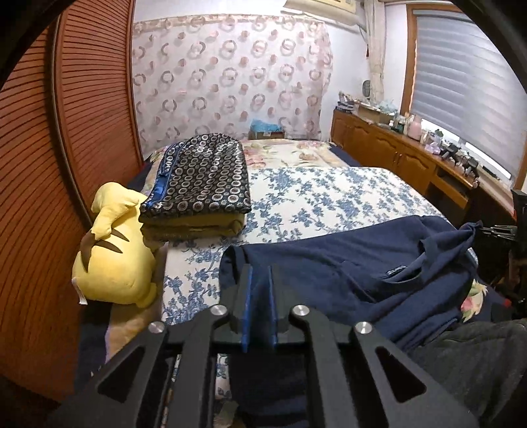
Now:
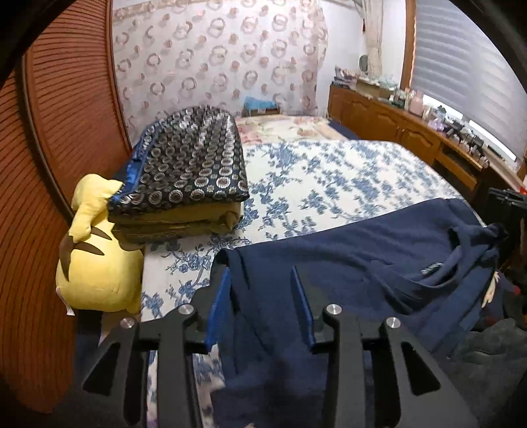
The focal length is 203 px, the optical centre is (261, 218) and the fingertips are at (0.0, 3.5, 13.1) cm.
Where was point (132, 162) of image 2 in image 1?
[159, 177]
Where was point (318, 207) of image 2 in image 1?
[305, 221]
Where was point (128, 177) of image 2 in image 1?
[156, 189]
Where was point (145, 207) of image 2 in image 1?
[174, 212]
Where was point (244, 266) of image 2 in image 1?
[246, 257]
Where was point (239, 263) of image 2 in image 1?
[243, 255]
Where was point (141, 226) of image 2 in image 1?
[166, 227]
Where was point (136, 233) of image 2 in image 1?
[162, 232]
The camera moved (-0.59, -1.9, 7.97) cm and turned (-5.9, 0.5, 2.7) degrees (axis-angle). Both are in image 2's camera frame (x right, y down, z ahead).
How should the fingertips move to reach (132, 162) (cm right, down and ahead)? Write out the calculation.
Same point in image 1: (159, 177)
Lens distortion: too large to triangulate
Depth by eye ≈ 25.7 cm
Right of the camera ≈ -19.7 cm
Down from the camera ≈ -8.6 cm
From the fingertips = (right, down, depth) - fingertips = (-19.7, -8.6, 25.7) - (0.0, 3.5, 13.1) = (-19.7, -12.1, 12.6) cm
Would closing now pinch that exact spot? no
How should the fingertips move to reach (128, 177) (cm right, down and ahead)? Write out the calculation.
Same point in image 1: (156, 189)
Lens distortion: too large to triangulate
Depth by eye ≈ 23.6 cm
Right of the camera ≈ -18.7 cm
Down from the camera ≈ -5.8 cm
From the fingertips = (right, down, depth) - fingertips = (-18.7, -5.8, 23.6) - (0.0, 3.5, 13.1) = (-18.7, -9.3, 10.5) cm
Would closing now pinch that exact spot? no
